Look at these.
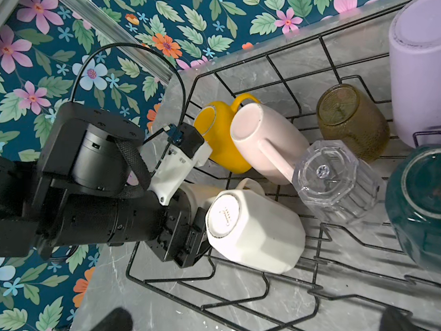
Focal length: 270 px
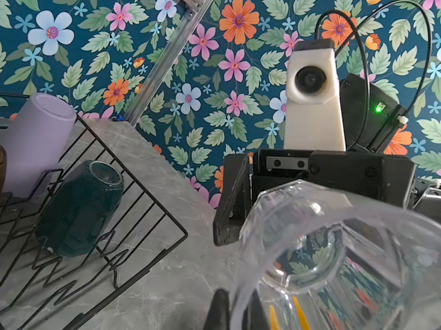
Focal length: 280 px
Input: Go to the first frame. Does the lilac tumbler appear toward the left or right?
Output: Right
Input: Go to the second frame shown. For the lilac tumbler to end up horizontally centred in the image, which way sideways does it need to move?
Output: Right
